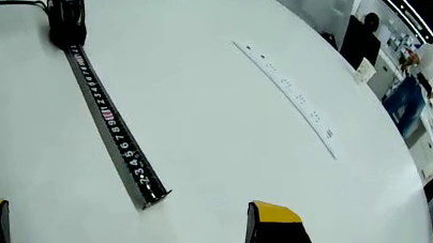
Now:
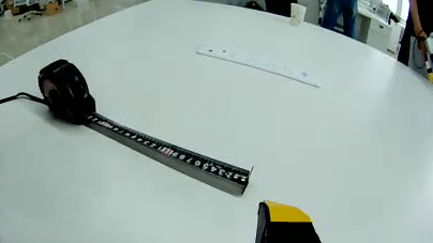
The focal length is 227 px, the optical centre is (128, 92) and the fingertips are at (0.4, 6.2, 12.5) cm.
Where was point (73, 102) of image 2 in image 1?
[61, 23]
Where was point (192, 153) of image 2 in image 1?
[128, 132]
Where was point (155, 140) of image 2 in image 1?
[107, 98]
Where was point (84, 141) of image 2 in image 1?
[52, 64]
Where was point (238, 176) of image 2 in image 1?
[151, 189]
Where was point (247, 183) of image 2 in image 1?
[155, 202]
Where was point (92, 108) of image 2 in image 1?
[81, 40]
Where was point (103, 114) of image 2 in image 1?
[87, 50]
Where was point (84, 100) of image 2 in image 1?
[76, 27]
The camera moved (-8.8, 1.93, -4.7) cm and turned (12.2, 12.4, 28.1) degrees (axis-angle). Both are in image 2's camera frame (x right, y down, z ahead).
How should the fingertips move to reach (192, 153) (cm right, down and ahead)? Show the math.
Match in image 1: (128, 132)
Lens distortion: small
Corrected for the turn = (128, 132) rotated by (-12.2, -12.4, -28.1) degrees = (111, 191)
Disparity in x = 111 - 192 = -81 px
Pixels from centre = 111 - 128 = -17 px
Depth = (focal length * move right - pixels from centre * move ahead) / disparity = (227 * (-8.8) - (-17) * (-4.7)) / (-81) = (-1997.6 - 79.9) / (-81) = -2077.5 / (-81) = 25.6 cm
Right of the camera ~ 7.6 cm
Down from the camera ~ 7.3 cm
Offset = (right, down, depth) - fingertips = (7.6, 7.3, 25.6) - (0.4, 6.2, 12.5) = (7.2, 1.1, 13.1) cm
Between the fingers? no
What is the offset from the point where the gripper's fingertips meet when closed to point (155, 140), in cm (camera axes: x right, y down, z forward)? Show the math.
Match in image 1: (107, 98)
Lens distortion: small
Corrected for the turn = (107, 98) rotated by (-12.2, -12.4, -28.1) degrees = (74, 169)
Disparity in x = 74 - 155 = -81 px
Pixels from centre = 74 - 128 = -54 px
Depth = (focal length * move right - pixels from centre * move ahead) / disparity = (227 * (-8.8) - (-54) * (-4.7)) / (-81) = (-1997.6 - 253.8) / (-81) = -2251.4 / (-81) = 27.8 cm
Right of the camera ~ 3.4 cm
Down from the camera ~ 6.0 cm
Offset = (right, down, depth) - fingertips = (3.4, 6.0, 27.8) - (0.4, 6.2, 12.5) = (3.0, -0.2, 15.3) cm
Between the fingers? no
